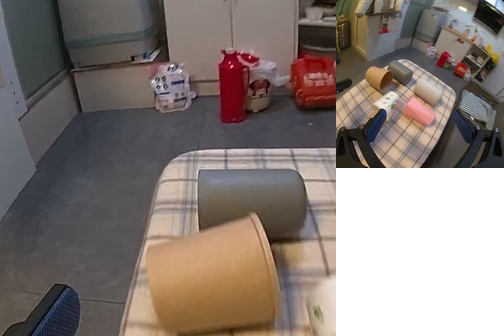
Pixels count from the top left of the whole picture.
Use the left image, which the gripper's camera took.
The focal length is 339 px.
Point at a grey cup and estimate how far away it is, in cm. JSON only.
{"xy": [251, 201], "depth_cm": 30.8}
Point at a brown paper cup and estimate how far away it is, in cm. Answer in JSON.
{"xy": [213, 278], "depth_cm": 22.9}
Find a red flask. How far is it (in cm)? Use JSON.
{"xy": [232, 85], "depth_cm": 154.9}
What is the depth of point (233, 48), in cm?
175.2
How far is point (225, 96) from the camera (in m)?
1.595
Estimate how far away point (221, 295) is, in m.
0.228
